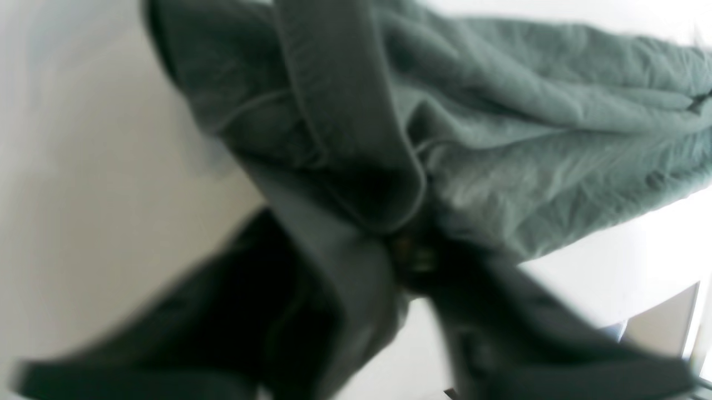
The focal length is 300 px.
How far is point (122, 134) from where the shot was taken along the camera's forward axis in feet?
0.32

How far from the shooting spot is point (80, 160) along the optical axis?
0.305 feet

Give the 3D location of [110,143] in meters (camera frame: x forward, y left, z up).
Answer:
(0.095, 0.080, 0.019)

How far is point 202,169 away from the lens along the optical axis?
0.344ft

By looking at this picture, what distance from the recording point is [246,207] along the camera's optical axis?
0.350 feet

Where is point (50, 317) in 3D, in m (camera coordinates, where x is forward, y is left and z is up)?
(0.093, 0.098, -0.036)

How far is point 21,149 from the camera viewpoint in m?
0.09

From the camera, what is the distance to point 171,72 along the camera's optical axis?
9.6cm

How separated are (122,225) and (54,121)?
1.42 inches

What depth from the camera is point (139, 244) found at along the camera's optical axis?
0.10m

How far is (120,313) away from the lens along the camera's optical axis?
0.330 feet

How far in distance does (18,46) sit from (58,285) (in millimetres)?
72

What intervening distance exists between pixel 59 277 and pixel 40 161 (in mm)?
36

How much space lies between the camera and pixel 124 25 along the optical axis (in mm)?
95

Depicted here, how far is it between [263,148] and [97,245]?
0.06 metres

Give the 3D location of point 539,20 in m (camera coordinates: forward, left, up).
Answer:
(0.154, -0.091, 0.094)

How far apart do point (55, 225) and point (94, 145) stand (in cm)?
2.7

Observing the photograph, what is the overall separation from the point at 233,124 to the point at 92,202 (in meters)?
0.05
